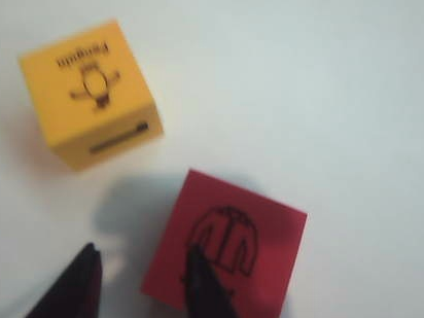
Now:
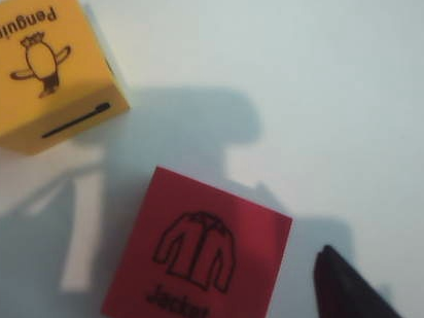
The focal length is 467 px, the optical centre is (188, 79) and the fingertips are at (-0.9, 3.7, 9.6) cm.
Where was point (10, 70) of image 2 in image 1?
[70, 91]
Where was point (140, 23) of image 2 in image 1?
[174, 63]
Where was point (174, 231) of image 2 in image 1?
[204, 223]
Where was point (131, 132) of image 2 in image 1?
[164, 151]
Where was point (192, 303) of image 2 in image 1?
[221, 283]
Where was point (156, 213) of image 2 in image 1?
[189, 206]
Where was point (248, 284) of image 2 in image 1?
[269, 269]
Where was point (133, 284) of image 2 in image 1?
[168, 267]
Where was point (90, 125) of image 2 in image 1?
[129, 145]
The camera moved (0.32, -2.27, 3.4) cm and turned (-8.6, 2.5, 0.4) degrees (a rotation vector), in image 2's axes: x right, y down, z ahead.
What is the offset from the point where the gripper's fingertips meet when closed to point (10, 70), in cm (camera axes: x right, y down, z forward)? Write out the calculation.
Same point in image 1: (70, 91)
Lens distortion: small
Corrected for the turn = (70, 91) rotated by (8.6, -2.5, -0.4) degrees = (47, 21)
Parallax in y = 21 - 70 = -49 px
Pixels from centre = 21 - 79 = -58 px
Depth = (focal length × move down - pixels from centre × move ahead) / parallax = (467 × (-2.27) - (-58) × 3.4) / (-49) = (-1060.09 - (-197.2)) / (-49) = -862.89 / (-49) = 17.6 cm
Right of the camera = (x - centre x) × depth / focal length = (10 - 188) × 17.6 / 467 = -6.7 cm
Down from the camera = (y - centre y) × depth / focal length = (70 - 79) × 17.6 / 467 = -0.3 cm
From the fingertips = (right, down, depth) - fingertips = (-6.7, -0.3, 17.6) - (-0.9, 3.7, 9.6) = (-5.8, -4.0, 8.0) cm
Between the fingers? no
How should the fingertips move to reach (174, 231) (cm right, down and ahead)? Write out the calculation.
Same point in image 1: (204, 223)
Lens distortion: small
Corrected for the turn = (204, 223) rotated by (8.6, -2.5, -0.4) degrees = (184, 149)
Parallax in y = 149 - 231 = -82 px
Pixels from centre = 149 - 79 = 70 px
Depth = (focal length × move down - pixels from centre × move ahead) / parallax = (467 × (-2.27) - 70 × 3.4) / (-82) = (-1060.09 - 238) / (-82) = -1298.09 / (-82) = 15.8 cm
Right of the camera = (x - centre x) × depth / focal length = (174 - 188) × 15.8 / 467 = -0.5 cm
Down from the camera = (y - centre y) × depth / focal length = (231 - 79) × 15.8 / 467 = 5.1 cm
From the fingertips = (right, down, depth) - fingertips = (-0.5, 5.1, 15.8) - (-0.9, 3.7, 9.6) = (0.4, 1.4, 6.2) cm
Between the fingers? no
